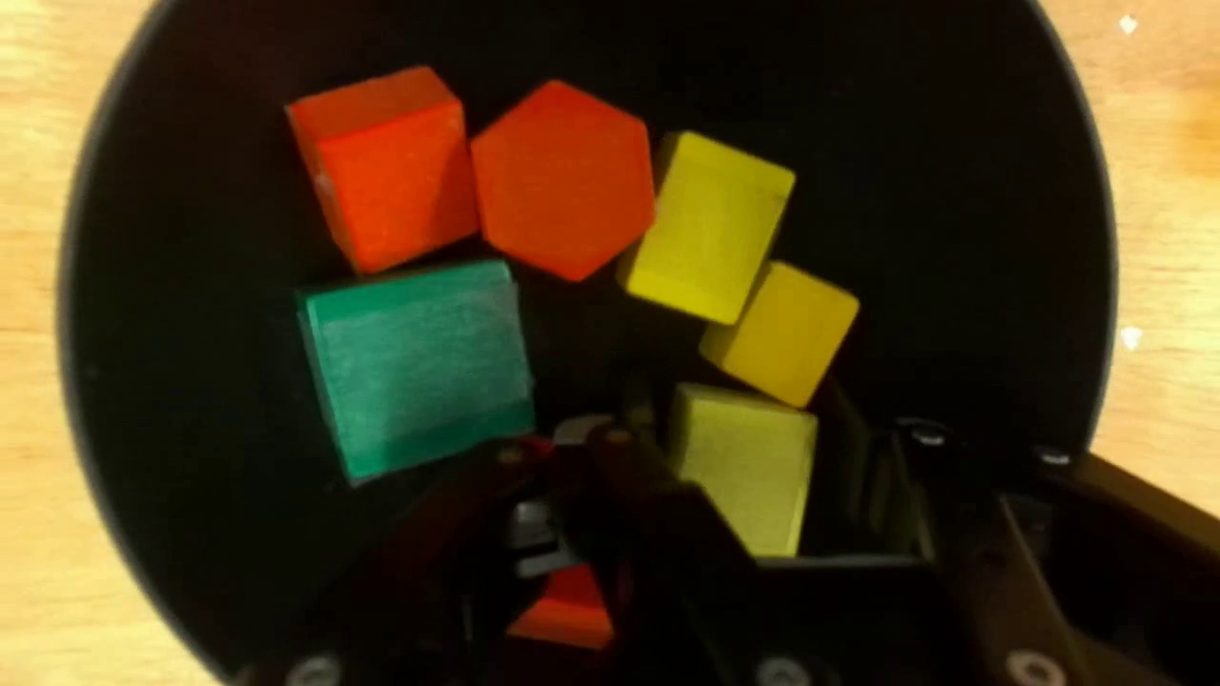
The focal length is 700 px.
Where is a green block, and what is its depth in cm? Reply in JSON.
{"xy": [424, 372], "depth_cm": 13.9}
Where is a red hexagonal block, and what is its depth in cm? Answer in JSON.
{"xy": [567, 181], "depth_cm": 13.2}
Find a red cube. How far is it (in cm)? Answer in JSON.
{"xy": [396, 181], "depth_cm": 12.7}
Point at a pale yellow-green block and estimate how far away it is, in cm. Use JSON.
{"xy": [747, 476], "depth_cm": 15.7}
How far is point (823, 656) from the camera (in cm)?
7.0
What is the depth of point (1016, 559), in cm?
8.7
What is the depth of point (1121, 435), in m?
0.21
